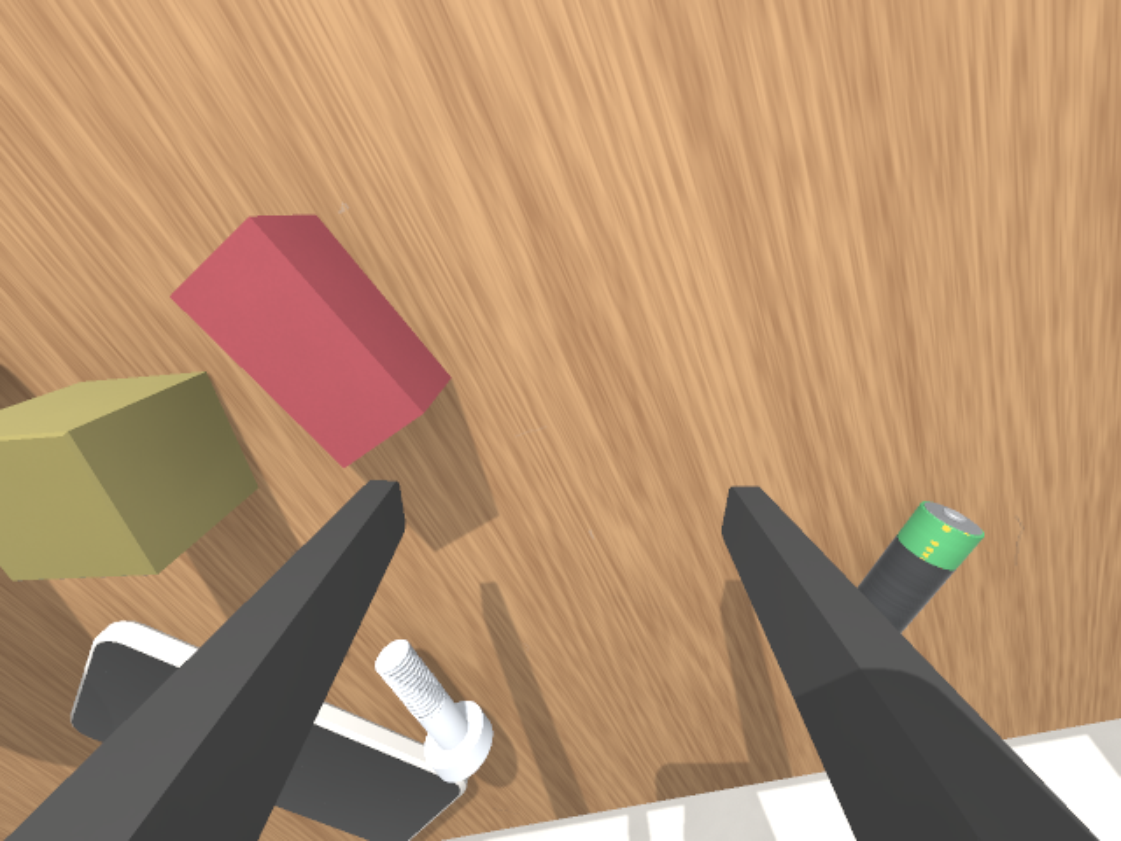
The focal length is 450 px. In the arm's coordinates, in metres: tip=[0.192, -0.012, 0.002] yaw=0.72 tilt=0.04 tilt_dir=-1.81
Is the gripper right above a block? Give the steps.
Block: pixel (312, 333)
Spot straight below the gripper: (567, 446)
Error right in the picture: about -0.050 m
Error up in the picture: about 0.036 m
Picture right, in the arm's axes = (cos(yaw), sin(yaw)) = (cos(0.72), sin(0.72)) = (0.752, 0.659)
Picture up, in the arm's axes = (-sin(yaw), cos(yaw)) = (-0.659, 0.752)
Move = error right * picture right + error up * picture up = -0.050 * (0.752, 0.659) + 0.036 * (-0.659, 0.752) = (-0.061, -0.006) m
Goal = tip + move = (0.192, -0.012) + (-0.061, -0.006) = (0.131, -0.018) m
Distance to move = sqrt((-0.061)^2 + (-0.006)^2) = 0.061 m
Lined up (within 0.02 m)? 0.061 >= 0.02, so no
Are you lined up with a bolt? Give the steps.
Bolt: pixel (437, 713)
Spot straight below the gripper: (567, 446)
Error right in the picture: about -0.041 m
Error up in the picture: about -0.094 m
Picture right, in the arm's axes = (cos(yaw), sin(yaw)) = (cos(0.72), sin(0.72)) = (0.752, 0.659)
Picture up, in the arm's axes = (-sin(yaw), cos(yaw)) = (-0.659, 0.752)
Move = error right * picture right + error up * picture up = -0.041 * (0.752, 0.659) + (-0.094) * (-0.659, 0.752) = (0.031, -0.098) m
Goal = tip + move = (0.192, -0.012) + (0.031, -0.098) = (0.223, -0.110) m
Distance to move = sqrt(0.031^2 + (-0.098)^2) = 0.103 m
Lined up (within 0.02 m)? 0.103 >= 0.02, so no
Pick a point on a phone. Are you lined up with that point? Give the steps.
Phone: pixel (331, 768)
Spot straight below the gripper: (567, 446)
Error right in the picture: about -0.093 m
Error up in the picture: about -0.145 m
Picture right, in the arm's axes = (cos(yaw), sin(yaw)) = (cos(0.72), sin(0.72)) = (0.752, 0.659)
Picture up, in the arm's axes = (-sin(yaw), cos(yaw)) = (-0.659, 0.752)
Move = error right * picture right + error up * picture up = -0.093 * (0.752, 0.659) + (-0.145) * (-0.659, 0.752) = (0.026, -0.170) m
Goal = tip + move = (0.192, -0.012) + (0.026, -0.170) = (0.218, -0.182) m
Distance to move = sqrt(0.026^2 + (-0.170)^2) = 0.172 m
Lined up (within 0.02 m)? 0.172 >= 0.02, so no
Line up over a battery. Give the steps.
Battery: pixel (920, 561)
Spot straight below the gripper: (567, 446)
Error right in the picture: about 0.092 m
Error up in the picture: about -0.025 m
Picture right, in the arm's axes = (cos(yaw), sin(yaw)) = (cos(0.72), sin(0.72)) = (0.752, 0.659)
Picture up, in the arm's axes = (-sin(yaw), cos(yaw)) = (-0.659, 0.752)
Move = error right * picture right + error up * picture up = 0.092 * (0.752, 0.659) + (-0.025) * (-0.659, 0.752) = (0.086, 0.042) m
Goal = tip + move = (0.192, -0.012) + (0.086, 0.042) = (0.278, 0.030) m
Distance to move = sqrt(0.086^2 + 0.042^2) = 0.096 m
Lined up before the move (within 0.02 m)? 0.096 >= 0.02, so no
